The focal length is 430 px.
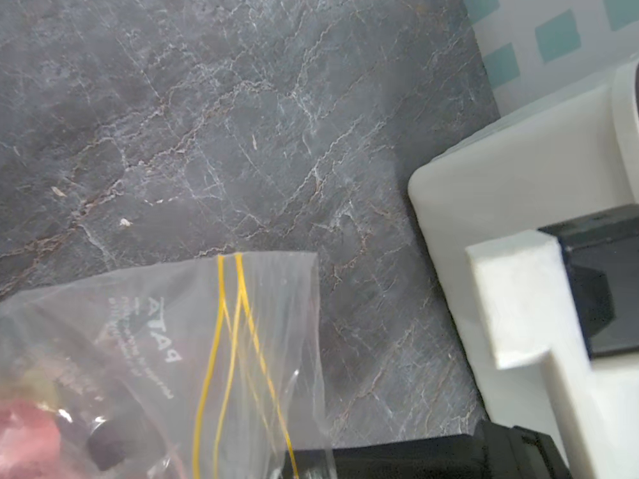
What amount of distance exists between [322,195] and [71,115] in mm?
143

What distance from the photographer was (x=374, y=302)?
0.282 m

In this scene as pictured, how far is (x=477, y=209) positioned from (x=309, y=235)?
0.337 feet

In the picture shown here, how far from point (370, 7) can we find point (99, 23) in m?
0.196

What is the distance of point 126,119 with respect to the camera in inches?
7.65

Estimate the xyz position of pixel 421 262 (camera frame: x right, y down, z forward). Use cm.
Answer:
(6.9, 1.6, 31.8)

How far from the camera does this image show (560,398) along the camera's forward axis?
126 millimetres

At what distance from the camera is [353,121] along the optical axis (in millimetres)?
295

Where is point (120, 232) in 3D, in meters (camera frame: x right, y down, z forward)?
(-0.090, -0.003, 0.184)

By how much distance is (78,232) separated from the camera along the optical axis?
172mm

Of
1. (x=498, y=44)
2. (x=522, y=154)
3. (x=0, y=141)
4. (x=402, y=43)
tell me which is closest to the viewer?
(x=0, y=141)

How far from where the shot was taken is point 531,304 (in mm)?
122

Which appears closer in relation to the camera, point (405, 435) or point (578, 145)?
point (578, 145)

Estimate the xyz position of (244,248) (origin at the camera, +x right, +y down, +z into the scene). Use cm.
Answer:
(-4.1, 0.5, 22.5)

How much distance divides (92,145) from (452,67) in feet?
0.981

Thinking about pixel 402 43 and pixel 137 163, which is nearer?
pixel 137 163

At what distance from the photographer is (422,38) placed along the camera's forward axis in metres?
0.361

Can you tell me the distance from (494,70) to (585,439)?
399mm

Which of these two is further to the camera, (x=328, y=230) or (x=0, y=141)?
(x=328, y=230)

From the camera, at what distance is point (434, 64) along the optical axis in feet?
1.200

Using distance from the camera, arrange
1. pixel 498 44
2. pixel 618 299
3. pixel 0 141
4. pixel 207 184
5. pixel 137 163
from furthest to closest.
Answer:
1. pixel 498 44
2. pixel 207 184
3. pixel 137 163
4. pixel 0 141
5. pixel 618 299

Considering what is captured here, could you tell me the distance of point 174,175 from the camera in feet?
0.675

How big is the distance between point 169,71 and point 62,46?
0.162 ft
